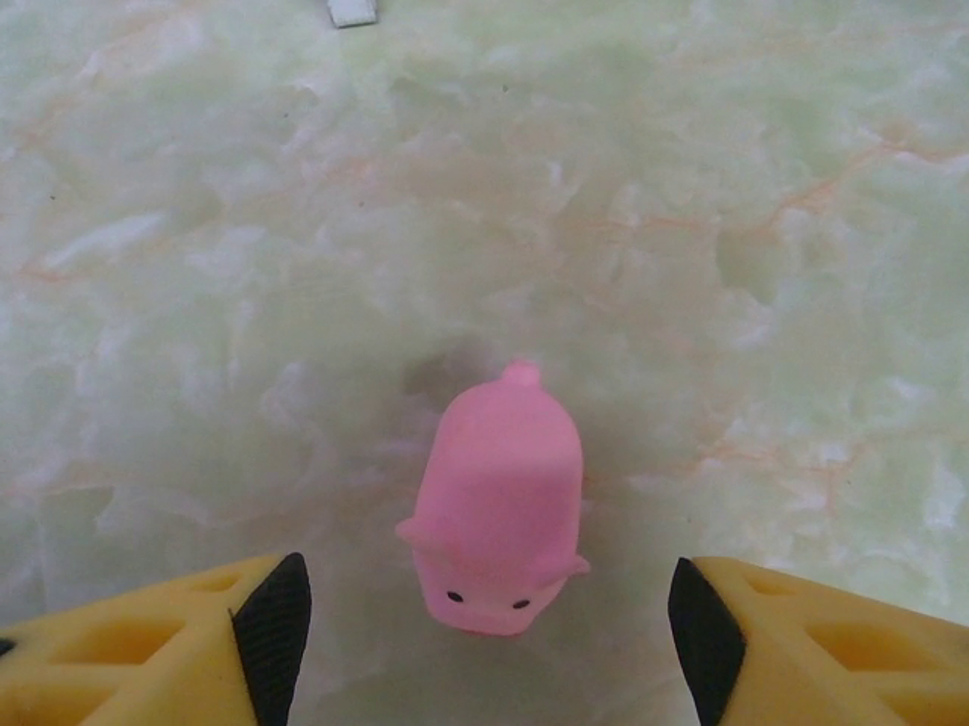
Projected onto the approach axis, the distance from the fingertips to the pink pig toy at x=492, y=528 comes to 5 millimeters.
